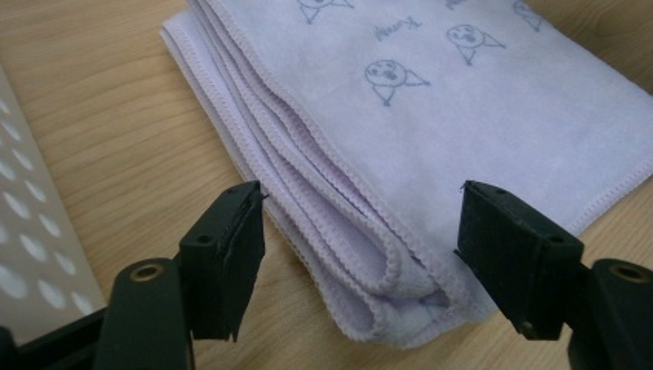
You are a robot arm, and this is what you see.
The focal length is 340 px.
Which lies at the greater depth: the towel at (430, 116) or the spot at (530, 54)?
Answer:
the spot at (530, 54)
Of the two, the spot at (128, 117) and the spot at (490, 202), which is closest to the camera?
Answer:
It's the spot at (490, 202).
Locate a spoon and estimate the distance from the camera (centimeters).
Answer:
The camera can't see the spoon from here.
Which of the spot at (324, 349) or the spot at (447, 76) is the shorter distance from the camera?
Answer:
It's the spot at (324, 349).
